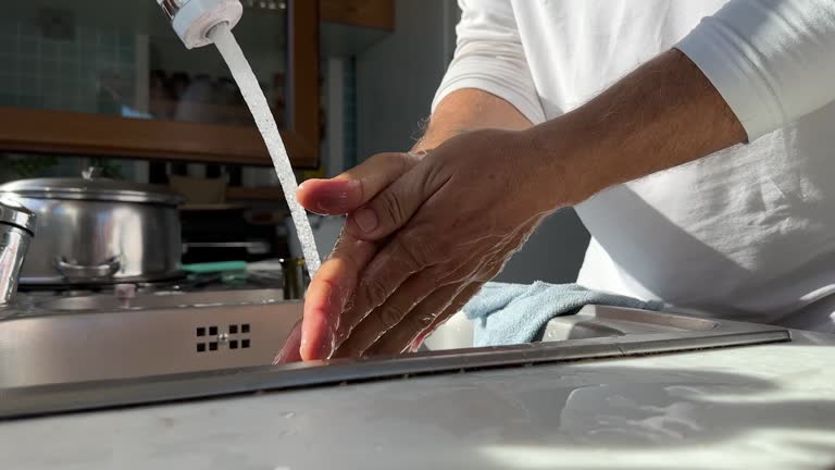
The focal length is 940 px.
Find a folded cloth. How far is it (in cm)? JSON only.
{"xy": [533, 308], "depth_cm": 80.4}
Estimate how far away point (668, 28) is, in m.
0.862
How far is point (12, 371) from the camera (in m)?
0.798
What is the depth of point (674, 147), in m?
0.648
